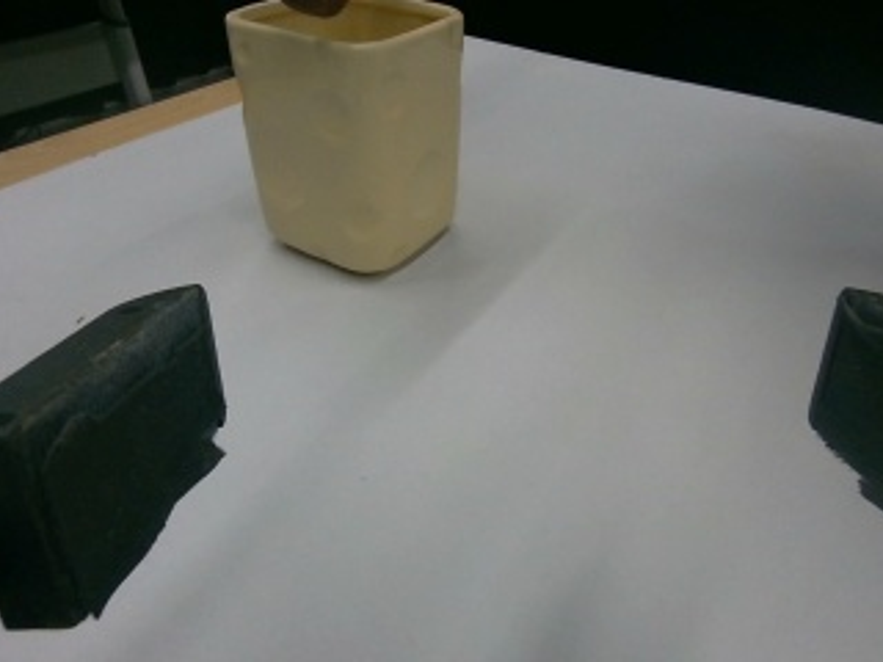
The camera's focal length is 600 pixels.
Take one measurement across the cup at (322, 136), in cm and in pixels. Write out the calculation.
Physical span ≈ 9.8 cm
Endpoints: (246, 136), (459, 136)
Span in pixels = 459 - 246 = 213 px
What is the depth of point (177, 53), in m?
1.66
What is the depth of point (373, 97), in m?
0.24
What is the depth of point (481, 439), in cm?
22.5
